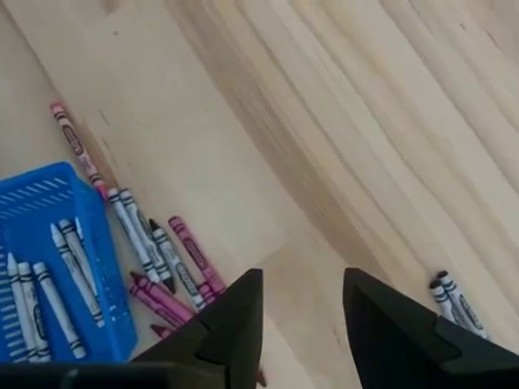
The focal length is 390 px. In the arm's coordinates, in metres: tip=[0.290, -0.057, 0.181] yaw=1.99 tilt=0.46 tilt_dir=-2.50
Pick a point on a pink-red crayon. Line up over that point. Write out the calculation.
Pink-red crayon: pixel (57, 107)
Spot straight below the gripper: (309, 262)
Offset right in the picture ≈ -0.207 m
Offset up in the picture ≈ 0.126 m
Picture right, in the arm's axes = (cos(yaw), sin(yaw)) = (cos(1.99), sin(1.99)) = (-0.407, 0.913)
Picture up, in the arm's axes = (-sin(yaw), cos(yaw)) = (-0.913, -0.407)
Move = offset right × picture right + offset up × picture up = -0.207 × (-0.407, 0.913) + 0.126 × (-0.913, -0.407) = (-0.031, -0.240) m
Goal = tip + move = (0.290, -0.057) + (-0.031, -0.240) = (0.259, -0.297) m
Length of the move = √((-0.031)² + (-0.240)²) = 0.242 m
Lined up to begin with (within 0.02 m)? 0.242 ≥ 0.02, so no
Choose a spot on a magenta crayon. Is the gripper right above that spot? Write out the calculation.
Magenta crayon: pixel (176, 223)
Spot straight below the gripper: (309, 262)
Offset right in the picture ≈ -0.104 m
Offset up in the picture ≈ 0.030 m
Picture right, in the arm's axes = (cos(yaw), sin(yaw)) = (cos(1.99), sin(1.99)) = (-0.407, 0.913)
Picture up, in the arm's axes = (-sin(yaw), cos(yaw)) = (-0.913, -0.407)
Move = offset right × picture right + offset up × picture up = -0.104 × (-0.407, 0.913) + 0.030 × (-0.913, -0.407) = (0.015, -0.107) m
Goal = tip + move = (0.290, -0.057) + (0.015, -0.107) = (0.305, -0.164) m
Length of the move = √(0.015² + (-0.107)²) = 0.108 m
Lined up (within 0.02 m)? 0.108 ≥ 0.02, so no
